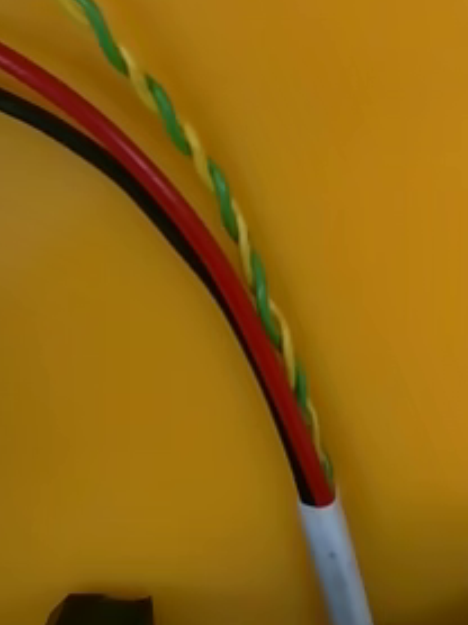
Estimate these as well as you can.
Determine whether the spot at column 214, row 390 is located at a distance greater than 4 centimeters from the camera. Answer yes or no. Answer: yes
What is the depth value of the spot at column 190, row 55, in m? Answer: ~0.079 meters
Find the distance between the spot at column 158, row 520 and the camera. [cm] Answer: ~10.2 centimeters
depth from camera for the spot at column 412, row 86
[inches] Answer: ~3.1 inches
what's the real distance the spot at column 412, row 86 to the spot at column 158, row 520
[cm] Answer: ~5.5 centimeters
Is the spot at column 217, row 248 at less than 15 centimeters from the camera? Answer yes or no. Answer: yes
